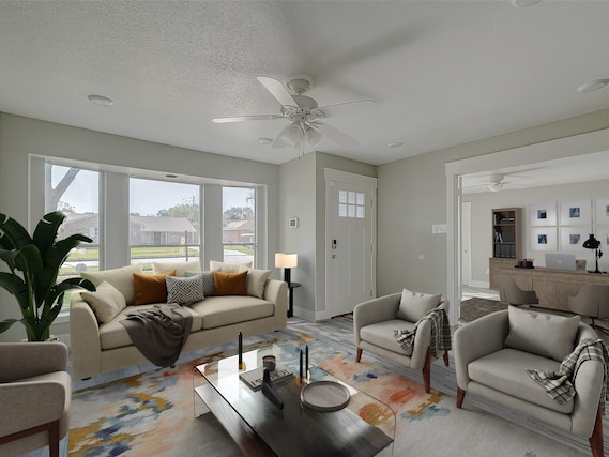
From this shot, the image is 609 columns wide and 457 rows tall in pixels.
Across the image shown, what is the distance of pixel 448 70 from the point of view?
7.33ft

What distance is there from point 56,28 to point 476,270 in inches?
341

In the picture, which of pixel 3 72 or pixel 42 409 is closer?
pixel 42 409

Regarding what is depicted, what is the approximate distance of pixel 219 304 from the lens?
3581 mm

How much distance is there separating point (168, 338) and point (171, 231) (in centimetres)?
204

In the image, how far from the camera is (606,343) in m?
3.58

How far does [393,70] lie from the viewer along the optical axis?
225 cm

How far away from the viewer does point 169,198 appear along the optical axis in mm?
4596

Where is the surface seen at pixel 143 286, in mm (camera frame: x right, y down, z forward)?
(-1927, 695, 3511)

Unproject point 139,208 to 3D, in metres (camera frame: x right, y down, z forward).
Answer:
(-2.43, -0.30, 4.30)

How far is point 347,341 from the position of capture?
3.66 meters

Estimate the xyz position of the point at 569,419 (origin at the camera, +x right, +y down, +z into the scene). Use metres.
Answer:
(1.57, 1.13, 1.69)

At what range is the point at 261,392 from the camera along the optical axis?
1965 mm

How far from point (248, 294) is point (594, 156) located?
5422 mm

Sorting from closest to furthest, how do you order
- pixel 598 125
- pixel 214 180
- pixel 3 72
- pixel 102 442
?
pixel 102 442 → pixel 3 72 → pixel 598 125 → pixel 214 180

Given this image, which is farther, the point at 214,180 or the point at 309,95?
the point at 214,180

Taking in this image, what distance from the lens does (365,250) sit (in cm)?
517

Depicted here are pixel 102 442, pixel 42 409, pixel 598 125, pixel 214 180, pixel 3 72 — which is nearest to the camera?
pixel 42 409

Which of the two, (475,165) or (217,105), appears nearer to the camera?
(217,105)

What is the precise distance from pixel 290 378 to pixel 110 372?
204 centimetres

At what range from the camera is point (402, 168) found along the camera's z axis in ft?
16.1

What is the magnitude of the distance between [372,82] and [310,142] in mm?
731

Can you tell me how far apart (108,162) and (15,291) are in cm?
184
